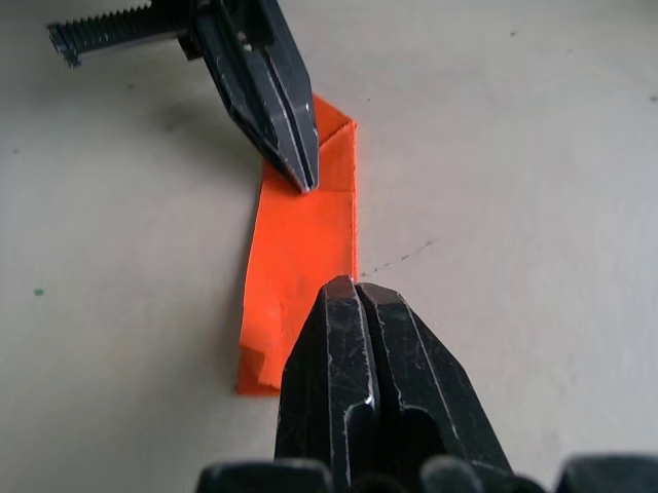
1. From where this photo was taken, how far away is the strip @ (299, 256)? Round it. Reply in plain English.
Its depth is about 14 cm.
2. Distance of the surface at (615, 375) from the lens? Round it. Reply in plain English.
Depth: 12 cm.
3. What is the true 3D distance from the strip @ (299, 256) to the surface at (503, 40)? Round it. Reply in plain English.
Estimated: 16 cm.
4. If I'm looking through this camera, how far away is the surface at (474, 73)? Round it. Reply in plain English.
Approximately 19 cm.
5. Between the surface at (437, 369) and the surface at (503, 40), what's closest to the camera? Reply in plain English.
Pretty sure it's the surface at (437, 369).
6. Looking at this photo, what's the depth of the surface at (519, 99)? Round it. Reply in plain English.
That's 18 cm.
